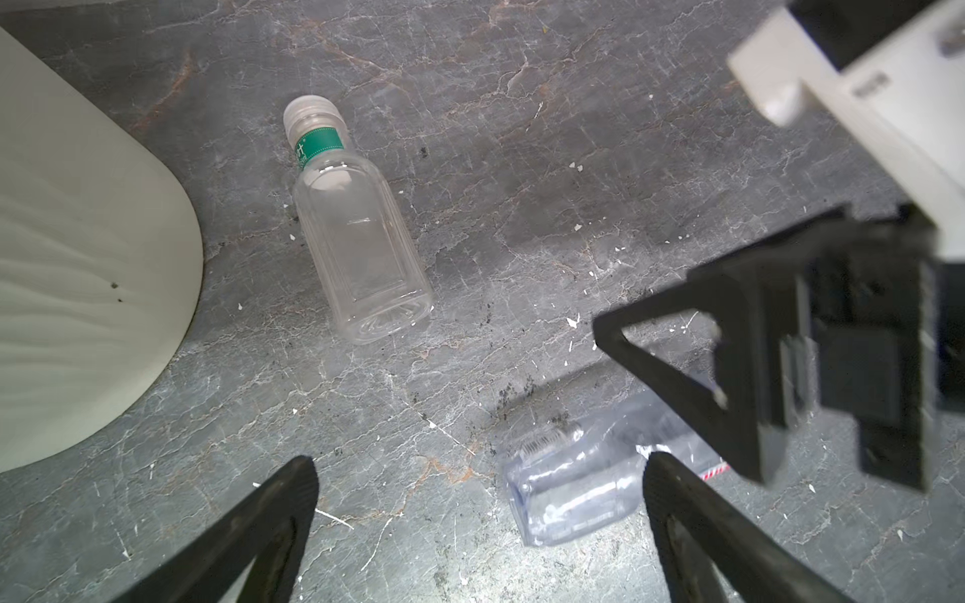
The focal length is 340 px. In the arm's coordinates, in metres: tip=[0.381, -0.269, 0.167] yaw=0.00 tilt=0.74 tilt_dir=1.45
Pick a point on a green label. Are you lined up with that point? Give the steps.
Green label: at (320, 144)
Going straight down, the gripper lands at: (455, 423)
Offset right in the image ~ -0.095 m
Offset up in the image ~ 0.169 m
Image right, in the arm's axes = (cos(yaw), sin(yaw)) = (cos(0.00), sin(0.00)) = (1.000, 0.000)
Image up, in the arm's axes = (-sin(yaw), cos(yaw)) = (0.000, 1.000)
Move = offset right * image right + offset up * image up = -0.095 * (1.000, 0.000) + 0.169 * (0.000, 1.000) = (-0.095, 0.169) m
Goal = tip + move = (0.381, -0.269) + (-0.095, 0.169) = (0.286, -0.100) m
Distance to move = sqrt((-0.095)**2 + 0.169**2) = 0.194 m
Lined up (within 0.02 m)? 0.194 >= 0.02, so no
